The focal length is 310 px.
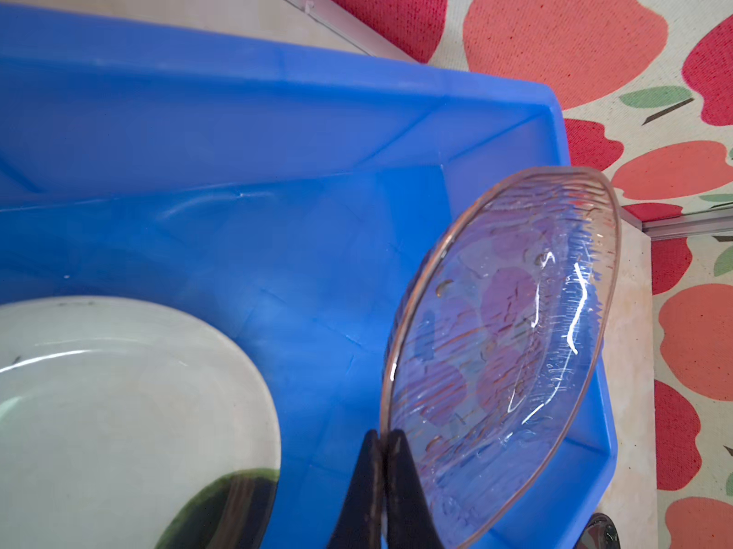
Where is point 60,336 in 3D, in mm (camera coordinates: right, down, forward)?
(-116, 22, 124)

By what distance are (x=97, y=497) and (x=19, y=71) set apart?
14.7 centimetres

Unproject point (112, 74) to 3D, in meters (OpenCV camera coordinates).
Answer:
(-0.059, -0.044, 0.075)

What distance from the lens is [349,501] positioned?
0.221 feet

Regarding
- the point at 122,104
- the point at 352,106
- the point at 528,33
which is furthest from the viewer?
the point at 528,33

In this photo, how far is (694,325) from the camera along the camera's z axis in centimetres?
53.4

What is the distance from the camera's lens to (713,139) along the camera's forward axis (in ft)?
1.142

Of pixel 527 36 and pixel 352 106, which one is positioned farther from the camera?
pixel 527 36

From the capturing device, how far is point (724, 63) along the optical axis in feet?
0.839

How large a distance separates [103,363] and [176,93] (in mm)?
109

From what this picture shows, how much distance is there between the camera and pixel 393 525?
62 millimetres

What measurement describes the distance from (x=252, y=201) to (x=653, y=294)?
2.530 ft

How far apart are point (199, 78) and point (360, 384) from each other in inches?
6.81

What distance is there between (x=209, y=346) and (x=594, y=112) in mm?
427

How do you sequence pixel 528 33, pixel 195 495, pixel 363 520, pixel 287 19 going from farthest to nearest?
1. pixel 528 33
2. pixel 287 19
3. pixel 195 495
4. pixel 363 520

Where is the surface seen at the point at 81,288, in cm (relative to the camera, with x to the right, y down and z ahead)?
(-12.1, 0.6, 13.9)

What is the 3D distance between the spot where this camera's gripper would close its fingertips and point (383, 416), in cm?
1.2

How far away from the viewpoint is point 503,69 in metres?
0.286

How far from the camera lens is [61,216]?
0.446 feet

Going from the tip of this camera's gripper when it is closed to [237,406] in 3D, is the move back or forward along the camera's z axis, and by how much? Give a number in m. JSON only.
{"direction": "forward", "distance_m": 0.061}

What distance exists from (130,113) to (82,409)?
0.114 m

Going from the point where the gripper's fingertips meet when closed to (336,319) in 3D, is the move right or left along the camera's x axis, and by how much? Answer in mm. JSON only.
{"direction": "left", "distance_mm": 23}

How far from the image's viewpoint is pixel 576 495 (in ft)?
0.605

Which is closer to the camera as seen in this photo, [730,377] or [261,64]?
[261,64]

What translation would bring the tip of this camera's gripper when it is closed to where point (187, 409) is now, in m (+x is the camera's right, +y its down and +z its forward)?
(-0.088, 0.010, 0.055)

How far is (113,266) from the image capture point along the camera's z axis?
0.144m

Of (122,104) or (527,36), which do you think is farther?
(527,36)
